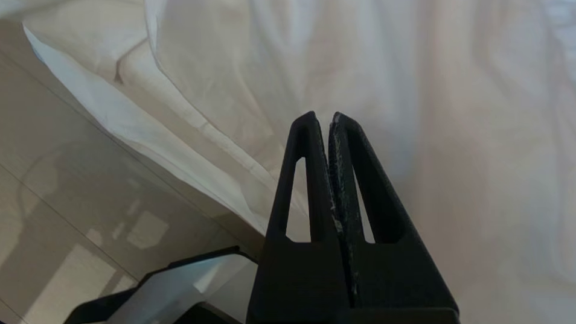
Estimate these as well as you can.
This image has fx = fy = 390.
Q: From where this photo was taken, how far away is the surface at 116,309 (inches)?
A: Around 25.9 inches
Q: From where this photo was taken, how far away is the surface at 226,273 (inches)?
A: Around 25.7 inches
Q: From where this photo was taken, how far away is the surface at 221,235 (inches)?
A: Around 35.4 inches
